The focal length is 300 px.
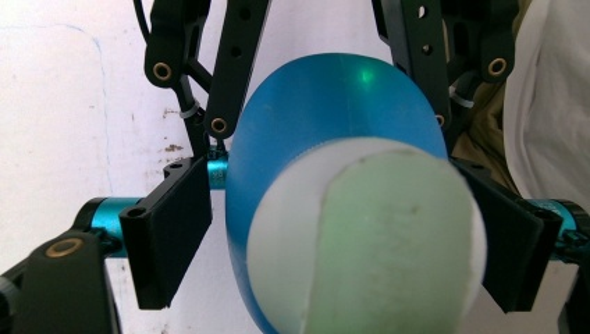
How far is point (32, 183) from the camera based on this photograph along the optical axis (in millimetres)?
284

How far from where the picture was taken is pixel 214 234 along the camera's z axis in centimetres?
28.7

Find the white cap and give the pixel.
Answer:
(365,237)

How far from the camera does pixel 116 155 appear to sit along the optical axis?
283 millimetres

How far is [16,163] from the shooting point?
0.283 meters

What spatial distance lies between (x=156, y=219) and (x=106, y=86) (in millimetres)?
271

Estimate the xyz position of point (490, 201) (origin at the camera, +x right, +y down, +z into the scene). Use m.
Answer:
(0.048, 0.008, 0.073)

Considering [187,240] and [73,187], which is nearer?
[187,240]

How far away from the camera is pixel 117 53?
0.277 m

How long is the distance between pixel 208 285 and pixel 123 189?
0.122 metres

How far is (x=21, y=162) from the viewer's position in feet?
0.928

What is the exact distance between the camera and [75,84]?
0.279 m

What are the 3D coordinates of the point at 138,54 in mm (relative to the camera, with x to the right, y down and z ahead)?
(-145, -104, 278)

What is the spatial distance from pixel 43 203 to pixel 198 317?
18.3 centimetres

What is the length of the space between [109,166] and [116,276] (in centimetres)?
10.6

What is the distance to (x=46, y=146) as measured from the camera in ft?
0.925

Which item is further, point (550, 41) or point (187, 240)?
point (550, 41)

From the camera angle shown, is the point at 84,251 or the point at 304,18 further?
the point at 304,18
